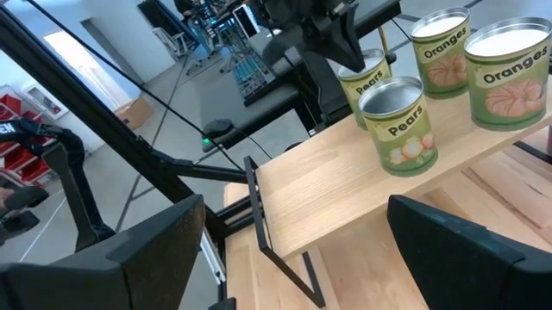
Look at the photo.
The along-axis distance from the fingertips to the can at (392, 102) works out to 0.199 meters.
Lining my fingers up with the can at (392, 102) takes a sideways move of 0.113 meters to the right.
